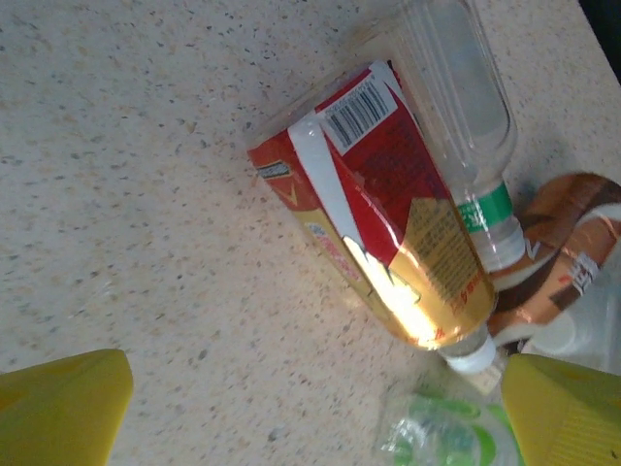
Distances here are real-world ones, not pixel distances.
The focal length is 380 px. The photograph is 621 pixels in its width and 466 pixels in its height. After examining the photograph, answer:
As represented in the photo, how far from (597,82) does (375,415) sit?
0.351m

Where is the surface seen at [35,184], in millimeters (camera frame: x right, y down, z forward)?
(-115, -20, 157)

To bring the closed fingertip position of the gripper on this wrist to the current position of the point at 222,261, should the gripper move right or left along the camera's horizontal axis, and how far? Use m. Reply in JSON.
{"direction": "left", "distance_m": 0.046}

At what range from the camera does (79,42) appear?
0.162 m

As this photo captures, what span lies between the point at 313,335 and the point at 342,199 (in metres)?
0.096

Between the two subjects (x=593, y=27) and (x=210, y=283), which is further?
(x=593, y=27)

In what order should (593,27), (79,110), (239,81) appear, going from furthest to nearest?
1. (593,27)
2. (239,81)
3. (79,110)

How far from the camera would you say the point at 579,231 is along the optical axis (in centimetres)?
24.1

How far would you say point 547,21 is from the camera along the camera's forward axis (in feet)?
1.006

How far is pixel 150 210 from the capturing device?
0.177m

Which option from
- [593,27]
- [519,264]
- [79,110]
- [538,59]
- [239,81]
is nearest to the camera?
[79,110]

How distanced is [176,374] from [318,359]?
0.079m

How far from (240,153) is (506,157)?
14.3cm

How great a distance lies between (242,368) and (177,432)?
4.3 centimetres

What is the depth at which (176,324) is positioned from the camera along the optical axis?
18.4 cm

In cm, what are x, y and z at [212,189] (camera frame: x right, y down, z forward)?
(-4.9, -2.1, 19.0)

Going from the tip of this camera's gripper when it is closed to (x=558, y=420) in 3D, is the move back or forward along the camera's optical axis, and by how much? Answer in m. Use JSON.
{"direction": "back", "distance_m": 0.019}

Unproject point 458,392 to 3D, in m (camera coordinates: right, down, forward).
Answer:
(0.107, 0.116, 0.272)

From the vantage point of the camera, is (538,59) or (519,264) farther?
(538,59)

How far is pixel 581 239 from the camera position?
0.240m

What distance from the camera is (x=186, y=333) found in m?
0.186

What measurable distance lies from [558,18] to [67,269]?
0.398 meters

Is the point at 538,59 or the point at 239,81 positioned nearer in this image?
the point at 239,81

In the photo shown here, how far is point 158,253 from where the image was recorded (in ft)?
0.589

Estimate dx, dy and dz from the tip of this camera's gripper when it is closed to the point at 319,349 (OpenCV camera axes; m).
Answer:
(0.004, 0.034, 0.127)

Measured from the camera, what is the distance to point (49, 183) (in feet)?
0.522

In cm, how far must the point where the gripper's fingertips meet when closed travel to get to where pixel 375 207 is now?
8.3
